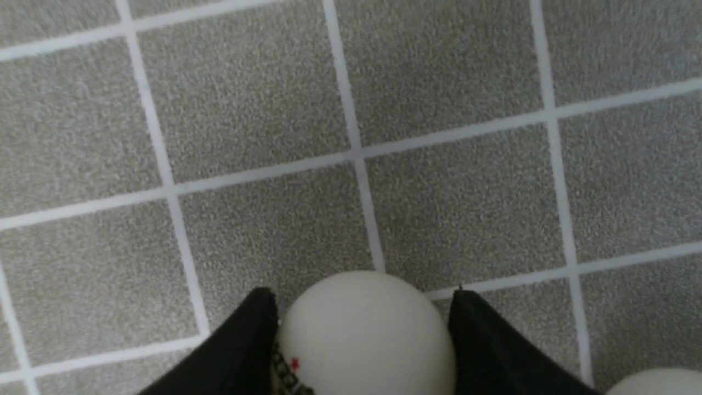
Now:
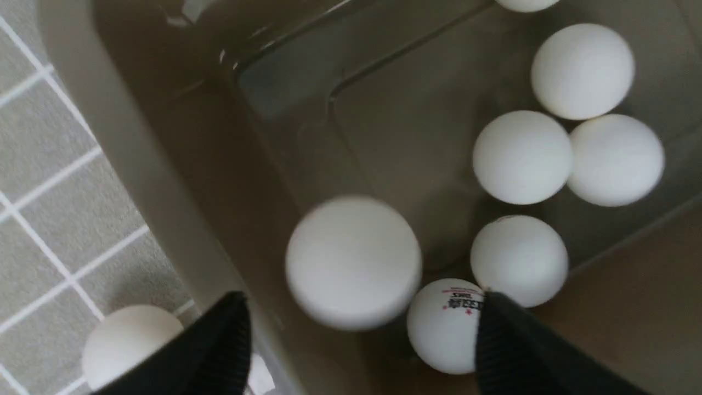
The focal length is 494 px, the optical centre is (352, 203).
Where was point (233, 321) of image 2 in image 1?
on the gripper
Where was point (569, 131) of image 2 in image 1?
out of view
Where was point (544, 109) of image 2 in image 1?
out of view
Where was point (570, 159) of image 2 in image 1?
out of view
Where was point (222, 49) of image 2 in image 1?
out of view
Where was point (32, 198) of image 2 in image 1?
[591, 111]
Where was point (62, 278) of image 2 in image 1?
[563, 260]
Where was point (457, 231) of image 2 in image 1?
out of view
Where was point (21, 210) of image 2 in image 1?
[562, 123]
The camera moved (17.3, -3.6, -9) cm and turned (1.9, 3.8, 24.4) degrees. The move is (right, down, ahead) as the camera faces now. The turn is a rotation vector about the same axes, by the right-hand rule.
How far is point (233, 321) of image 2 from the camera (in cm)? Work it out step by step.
In image 1: it moves with the camera, so can't triangulate
Depth ≈ 10.3 cm
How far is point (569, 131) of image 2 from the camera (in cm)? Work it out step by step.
In image 1: out of view, so can't triangulate
Depth ≈ 22.0 cm
